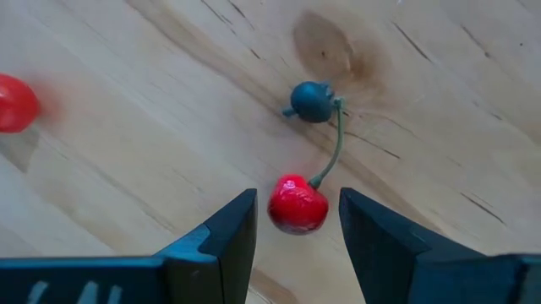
[request] dist the spot at (75, 245) to the spot at (503, 187)? (in centimetres) Answer in a sentence.
[reply] The estimated distance from the spot at (503, 187) to the spot at (75, 245) is 21.4 centimeters.
[request] What's the camera depth reading for the spot at (177, 102)? (in centimetres) Answer in a sentence.
[reply] The estimated depth of the spot at (177, 102) from the camera is 11.4 centimeters.
[request] How far into the scene is the spot at (503, 187), counting from the camera? (in centimetres) Answer in a sentence.
[reply] The distance from the camera to the spot at (503, 187) comes out to 10.0 centimeters.
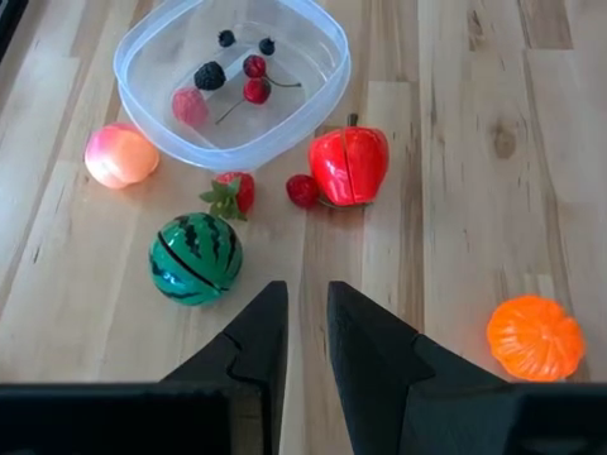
[request] dist the spot at (219, 228) to the spot at (596, 89)? (in centimetres) Answer in a sentence.
[reply] The estimated distance from the spot at (596, 89) to the spot at (219, 228) is 33.3 centimeters.
[request] What's the camera depth reading for the spot at (219, 228)? (in centimetres) Answer in a sentence.
[reply] The estimated depth of the spot at (219, 228) from the camera is 26.3 centimeters.
[request] How far into the scene is the spot at (167, 252), counting from the camera? (in centimetres) Answer in a sentence.
[reply] The distance from the camera to the spot at (167, 252) comes out to 24.7 centimeters.
